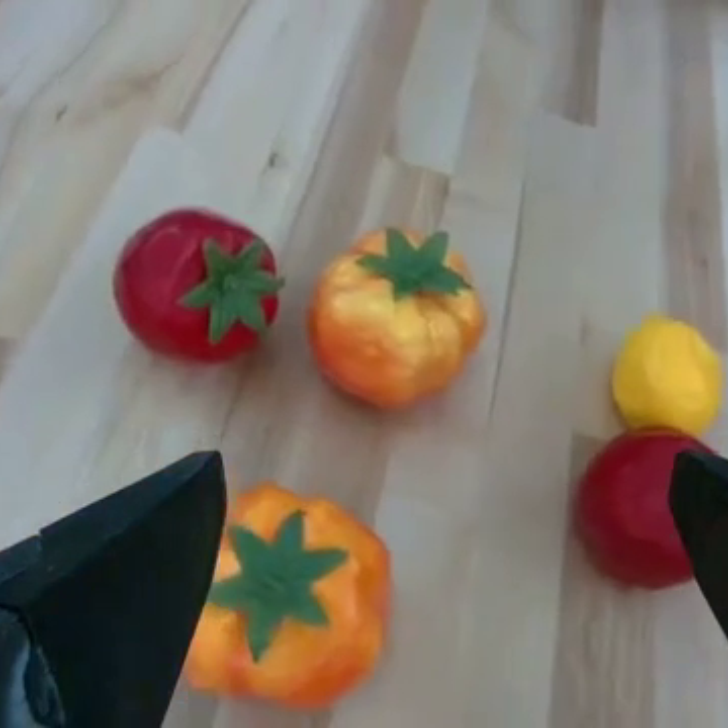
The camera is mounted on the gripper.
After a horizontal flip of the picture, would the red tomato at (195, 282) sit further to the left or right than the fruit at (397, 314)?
right

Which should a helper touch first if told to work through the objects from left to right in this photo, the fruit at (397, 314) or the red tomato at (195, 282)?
the red tomato

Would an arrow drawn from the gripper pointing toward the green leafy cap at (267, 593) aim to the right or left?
left

